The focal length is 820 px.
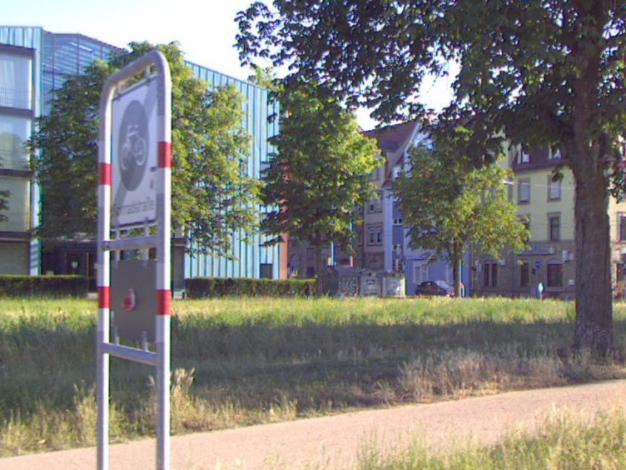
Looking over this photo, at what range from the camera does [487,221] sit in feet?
134

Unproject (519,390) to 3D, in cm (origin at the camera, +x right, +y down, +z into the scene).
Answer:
(232, 168, 918)

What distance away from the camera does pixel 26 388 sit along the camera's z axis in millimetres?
7825

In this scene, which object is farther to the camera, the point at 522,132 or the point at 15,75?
the point at 15,75

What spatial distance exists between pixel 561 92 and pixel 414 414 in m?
6.62

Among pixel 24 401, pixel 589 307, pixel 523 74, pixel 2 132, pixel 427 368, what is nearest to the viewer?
pixel 24 401

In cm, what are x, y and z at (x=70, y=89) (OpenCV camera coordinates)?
(-983, -563, 3328)

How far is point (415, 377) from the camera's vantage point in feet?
30.4

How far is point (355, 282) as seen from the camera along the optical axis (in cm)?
4140

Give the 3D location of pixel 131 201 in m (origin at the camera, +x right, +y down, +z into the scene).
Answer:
(-0.80, -0.14, 3.61)

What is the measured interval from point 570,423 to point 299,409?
8.60ft

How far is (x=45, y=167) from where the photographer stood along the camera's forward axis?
32899 millimetres

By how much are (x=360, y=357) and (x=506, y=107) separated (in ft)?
15.0

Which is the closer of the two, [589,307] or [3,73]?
[589,307]

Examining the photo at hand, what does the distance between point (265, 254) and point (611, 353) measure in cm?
4314

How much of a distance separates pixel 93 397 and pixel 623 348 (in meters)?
8.00

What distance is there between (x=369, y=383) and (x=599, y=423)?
121 inches

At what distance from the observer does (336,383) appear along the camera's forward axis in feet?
28.9

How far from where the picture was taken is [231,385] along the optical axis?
861 centimetres

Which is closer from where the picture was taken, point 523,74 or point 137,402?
point 137,402

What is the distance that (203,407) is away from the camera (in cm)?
755

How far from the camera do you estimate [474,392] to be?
29.8 feet

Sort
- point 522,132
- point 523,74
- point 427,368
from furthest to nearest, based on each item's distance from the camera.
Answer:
point 522,132
point 427,368
point 523,74
